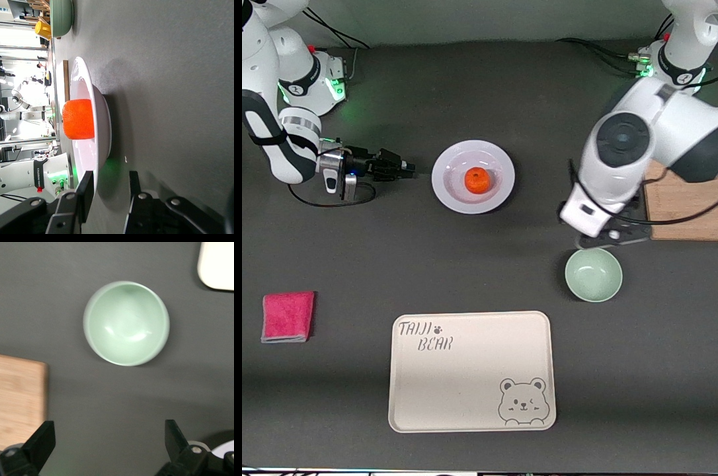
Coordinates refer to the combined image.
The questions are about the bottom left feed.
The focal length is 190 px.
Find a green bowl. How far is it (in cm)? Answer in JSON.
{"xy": [126, 323], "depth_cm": 35.6}
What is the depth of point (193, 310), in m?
0.340
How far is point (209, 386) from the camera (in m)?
0.370
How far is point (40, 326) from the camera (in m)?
0.384
